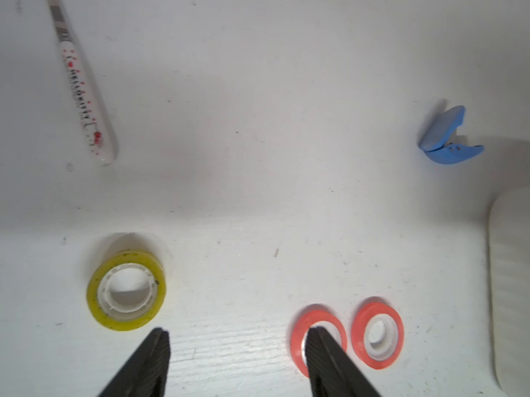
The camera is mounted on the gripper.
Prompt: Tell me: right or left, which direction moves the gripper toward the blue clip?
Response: Right.

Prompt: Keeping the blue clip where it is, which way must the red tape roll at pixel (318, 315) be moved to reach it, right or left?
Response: Right.

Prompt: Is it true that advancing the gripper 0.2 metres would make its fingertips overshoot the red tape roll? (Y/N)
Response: Y.

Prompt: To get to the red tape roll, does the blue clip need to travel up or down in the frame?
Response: Down.

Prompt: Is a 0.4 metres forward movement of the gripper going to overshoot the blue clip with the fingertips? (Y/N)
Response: Y.

